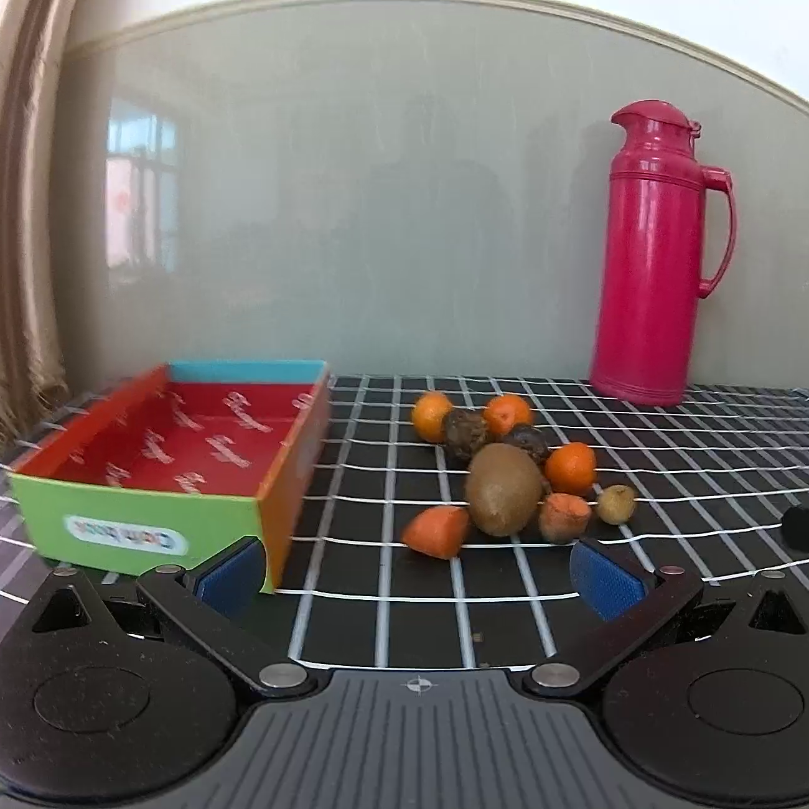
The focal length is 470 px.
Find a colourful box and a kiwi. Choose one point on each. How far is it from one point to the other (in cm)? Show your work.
Colourful box: pixel (200, 456), depth ≈ 35.2 cm
Kiwi: pixel (505, 478), depth ≈ 26.9 cm
Gap across the image ≈ 23.0 cm
Depth gap = 35.2 - 26.9 = 8.3 cm
Distance = √(gap across the image² + depth gap²) = √(23.0² + 8.3²) = 24.5 cm
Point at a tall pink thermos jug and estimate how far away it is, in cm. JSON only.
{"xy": [653, 285], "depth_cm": 48.1}
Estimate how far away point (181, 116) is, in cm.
46.5
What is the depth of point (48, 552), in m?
0.208
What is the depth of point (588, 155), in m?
0.517
